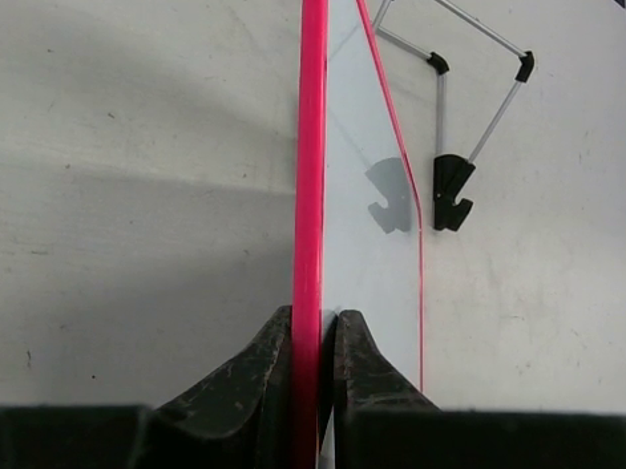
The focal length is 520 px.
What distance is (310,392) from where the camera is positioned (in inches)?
4.40

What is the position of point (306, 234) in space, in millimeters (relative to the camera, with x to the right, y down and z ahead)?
(-1, 0, 123)

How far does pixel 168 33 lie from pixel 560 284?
0.486 meters

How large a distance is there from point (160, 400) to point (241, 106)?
0.686ft

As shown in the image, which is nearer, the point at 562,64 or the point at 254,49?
the point at 254,49

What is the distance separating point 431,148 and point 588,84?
364mm

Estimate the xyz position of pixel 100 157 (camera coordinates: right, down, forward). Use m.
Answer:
(-0.128, -0.046, 0.322)

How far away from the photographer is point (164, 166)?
1.128 ft

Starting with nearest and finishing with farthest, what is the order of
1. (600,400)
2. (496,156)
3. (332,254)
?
(332,254) < (496,156) < (600,400)

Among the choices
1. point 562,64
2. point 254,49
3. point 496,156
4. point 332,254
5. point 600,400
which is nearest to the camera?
point 332,254

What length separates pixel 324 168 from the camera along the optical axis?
13.0cm

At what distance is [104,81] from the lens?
0.332m

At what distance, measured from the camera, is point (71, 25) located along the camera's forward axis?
12.85 inches

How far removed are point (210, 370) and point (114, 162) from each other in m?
0.143

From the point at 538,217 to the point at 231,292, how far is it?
15.51 inches

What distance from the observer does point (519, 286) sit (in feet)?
1.782

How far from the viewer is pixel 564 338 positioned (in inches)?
22.71

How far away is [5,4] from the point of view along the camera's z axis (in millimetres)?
308

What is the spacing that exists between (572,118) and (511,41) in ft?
0.461

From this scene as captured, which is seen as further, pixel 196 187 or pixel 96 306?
pixel 196 187

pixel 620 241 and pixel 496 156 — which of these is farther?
pixel 620 241

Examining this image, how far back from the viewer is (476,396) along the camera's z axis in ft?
1.571

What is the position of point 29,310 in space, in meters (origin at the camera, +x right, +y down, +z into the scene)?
(-0.153, 0.041, 0.287)
